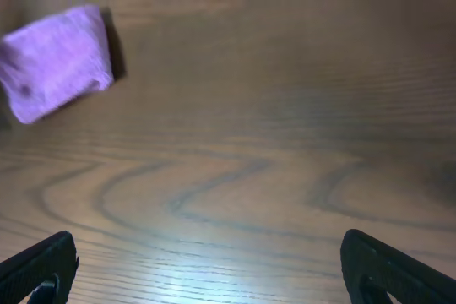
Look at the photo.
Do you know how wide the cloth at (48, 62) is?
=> 14.9 centimetres
